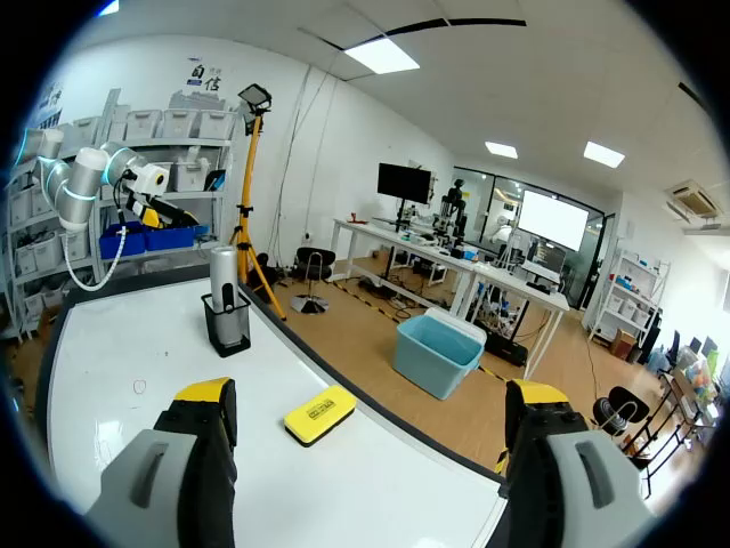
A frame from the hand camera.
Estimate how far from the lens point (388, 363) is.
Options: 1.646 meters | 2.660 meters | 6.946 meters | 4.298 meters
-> 1.646 meters
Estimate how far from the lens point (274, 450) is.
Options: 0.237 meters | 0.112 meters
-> 0.237 meters
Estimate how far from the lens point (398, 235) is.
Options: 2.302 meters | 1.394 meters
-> 2.302 meters
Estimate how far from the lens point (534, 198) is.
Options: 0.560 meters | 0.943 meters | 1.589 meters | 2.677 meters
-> 1.589 meters
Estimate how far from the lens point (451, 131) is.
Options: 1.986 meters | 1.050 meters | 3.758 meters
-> 3.758 meters
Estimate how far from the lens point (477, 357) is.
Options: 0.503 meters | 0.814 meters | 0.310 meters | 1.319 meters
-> 1.319 meters
